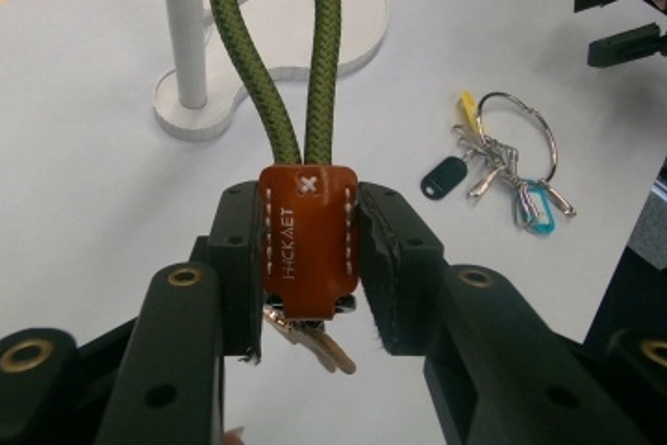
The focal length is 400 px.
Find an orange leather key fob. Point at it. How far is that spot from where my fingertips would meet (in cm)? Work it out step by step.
Where the fingertips would meet: at (319, 229), depth ≈ 11.2 cm
Orange leather key fob: at (306, 191), depth ≈ 9.7 cm
Ahead = object depth − fingertip depth = 9.7 − 11.2 = -1.5 cm
Right of the fingertips ≈ -0.4 cm
Down from the fingertips ≈ -0.9 cm
Distance = √(ahead² + right² + down²) = √((-1.5)² + (-0.4)² + (-0.9)²) = 1.8 cm
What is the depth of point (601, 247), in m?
0.324
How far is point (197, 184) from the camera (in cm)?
28.6
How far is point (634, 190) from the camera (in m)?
0.350
